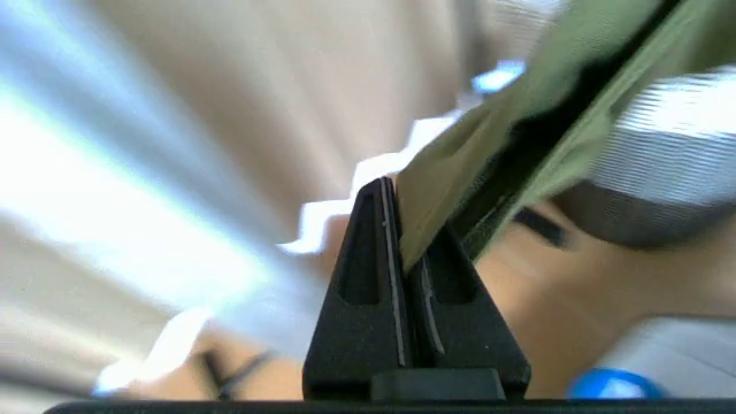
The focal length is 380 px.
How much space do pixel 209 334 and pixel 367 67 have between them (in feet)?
2.257

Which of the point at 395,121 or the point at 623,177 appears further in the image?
the point at 395,121

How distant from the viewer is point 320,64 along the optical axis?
2.055 feet

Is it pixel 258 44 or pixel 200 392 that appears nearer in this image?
pixel 258 44

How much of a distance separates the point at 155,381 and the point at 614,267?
0.994 meters

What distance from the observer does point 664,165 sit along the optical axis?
524 mm

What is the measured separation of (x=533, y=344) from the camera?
2.194 ft

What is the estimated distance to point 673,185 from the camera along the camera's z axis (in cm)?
55.0

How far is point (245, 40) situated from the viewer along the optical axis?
0.533 metres

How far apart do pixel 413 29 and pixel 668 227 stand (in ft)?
1.881

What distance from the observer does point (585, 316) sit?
66.8 centimetres

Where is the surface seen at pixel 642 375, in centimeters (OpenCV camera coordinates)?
(33.9, 20.8, 44.7)

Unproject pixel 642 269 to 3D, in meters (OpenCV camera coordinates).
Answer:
(0.515, 0.119, 0.680)

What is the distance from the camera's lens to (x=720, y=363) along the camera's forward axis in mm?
422

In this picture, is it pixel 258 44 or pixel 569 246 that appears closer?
pixel 258 44

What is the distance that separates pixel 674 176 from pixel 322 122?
56.8 centimetres

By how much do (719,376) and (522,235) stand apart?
406mm

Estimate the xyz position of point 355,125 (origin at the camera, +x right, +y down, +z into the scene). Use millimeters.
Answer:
(-20, -161, 747)

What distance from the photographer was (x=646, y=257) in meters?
0.689

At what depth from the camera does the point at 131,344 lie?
760 mm

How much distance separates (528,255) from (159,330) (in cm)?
79.7
